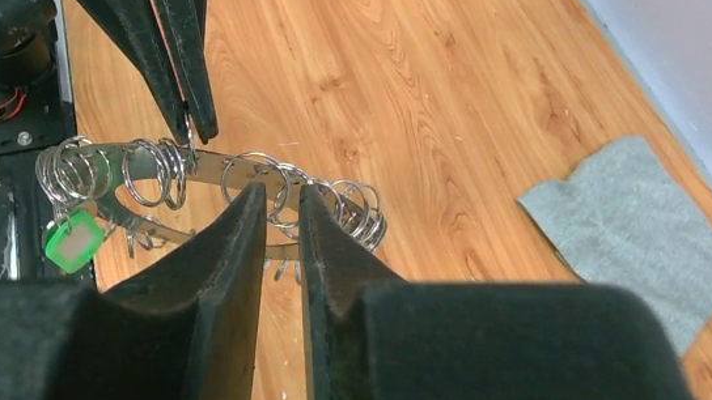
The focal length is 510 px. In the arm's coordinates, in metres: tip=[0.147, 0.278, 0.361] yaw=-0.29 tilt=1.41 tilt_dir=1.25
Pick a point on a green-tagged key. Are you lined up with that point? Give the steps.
Green-tagged key: at (76, 238)
Going straight down, the gripper lands at: (223, 352)
Offset right in the image: about -0.063 m
Offset up in the image: about -0.004 m
Image right, in the arm's axes = (cos(yaw), sin(yaw)) = (cos(-0.29), sin(-0.29)) = (0.958, -0.286)
Image up, in the arm's axes = (-sin(yaw), cos(yaw)) = (0.286, 0.958)
Move = offset right * image right + offset up * image up = -0.063 * (0.958, -0.286) + (-0.004) * (0.286, 0.958) = (-0.061, 0.014) m
Target = tip + move = (0.147, 0.278) + (-0.061, 0.014) = (0.086, 0.292) m
Distance to move = sqrt((-0.061)^2 + 0.014^2) = 0.063 m
Lined up (within 0.02 m)? 0.063 >= 0.02, so no
